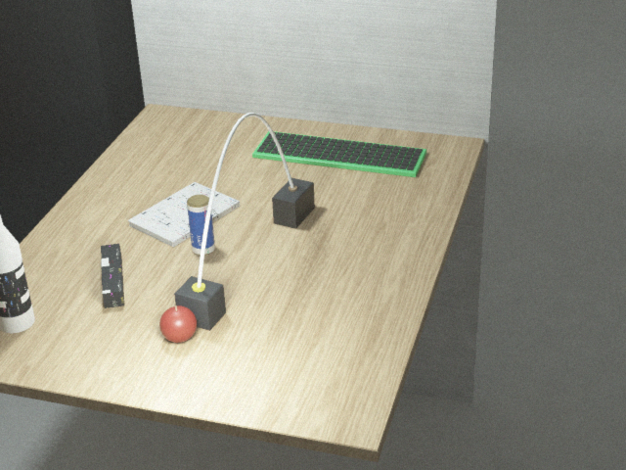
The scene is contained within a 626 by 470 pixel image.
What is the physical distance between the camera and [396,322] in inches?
89.20

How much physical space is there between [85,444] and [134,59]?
47.69 inches

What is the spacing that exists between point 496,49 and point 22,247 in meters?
3.617

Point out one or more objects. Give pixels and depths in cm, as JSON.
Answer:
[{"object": "box", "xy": [111, 276], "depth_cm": 236.9}, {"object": "keyboard", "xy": [342, 154], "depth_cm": 283.7}]

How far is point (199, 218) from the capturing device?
2440 millimetres

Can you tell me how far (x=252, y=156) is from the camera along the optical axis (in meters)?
2.866

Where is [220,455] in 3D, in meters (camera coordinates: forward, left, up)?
(3.262, 0.273, -0.653)

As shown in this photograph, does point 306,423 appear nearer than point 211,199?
Yes

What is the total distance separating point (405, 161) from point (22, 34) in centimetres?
130.0

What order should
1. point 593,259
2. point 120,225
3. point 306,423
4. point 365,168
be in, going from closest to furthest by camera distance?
point 306,423
point 120,225
point 365,168
point 593,259

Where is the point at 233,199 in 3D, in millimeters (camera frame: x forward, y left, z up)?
(2671, 193, 86)

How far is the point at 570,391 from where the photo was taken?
11.308 feet

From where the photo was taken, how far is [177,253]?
98.78 inches

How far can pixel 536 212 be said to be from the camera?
170.17 inches

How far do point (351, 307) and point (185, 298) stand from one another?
34.9cm

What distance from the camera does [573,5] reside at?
610.0cm

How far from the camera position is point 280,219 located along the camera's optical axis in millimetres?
2581

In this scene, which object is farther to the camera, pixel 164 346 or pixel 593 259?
pixel 593 259
